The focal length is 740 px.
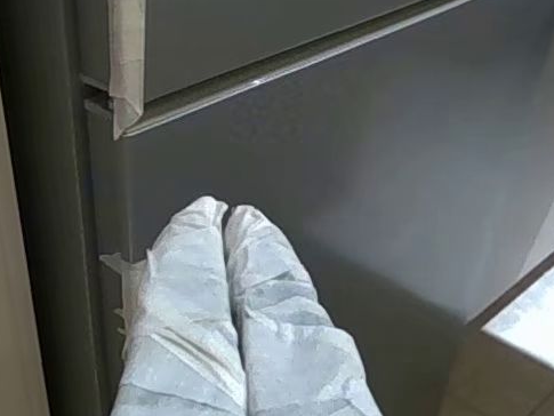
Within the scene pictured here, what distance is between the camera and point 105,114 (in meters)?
0.45

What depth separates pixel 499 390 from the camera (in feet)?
4.67

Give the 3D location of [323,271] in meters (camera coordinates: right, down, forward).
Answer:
(0.040, 0.059, 0.716)

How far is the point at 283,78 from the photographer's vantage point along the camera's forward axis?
1.796ft

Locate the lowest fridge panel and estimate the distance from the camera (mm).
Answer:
(339, 194), 678 mm

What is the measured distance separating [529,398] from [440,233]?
661 millimetres

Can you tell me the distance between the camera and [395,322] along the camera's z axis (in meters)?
0.91

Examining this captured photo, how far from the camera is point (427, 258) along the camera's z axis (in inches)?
35.54

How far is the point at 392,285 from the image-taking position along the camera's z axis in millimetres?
852

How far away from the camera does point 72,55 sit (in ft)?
1.43

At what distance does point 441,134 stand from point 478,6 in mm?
123

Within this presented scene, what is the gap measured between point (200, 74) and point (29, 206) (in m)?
0.16

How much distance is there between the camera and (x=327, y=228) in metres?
0.68

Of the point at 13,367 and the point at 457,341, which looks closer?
the point at 13,367

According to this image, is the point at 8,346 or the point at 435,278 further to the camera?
the point at 435,278

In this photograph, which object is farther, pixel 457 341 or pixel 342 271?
pixel 457 341

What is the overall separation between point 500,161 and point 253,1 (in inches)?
21.16

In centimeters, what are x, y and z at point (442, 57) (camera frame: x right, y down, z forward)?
(14.2, -13.2, 71.6)
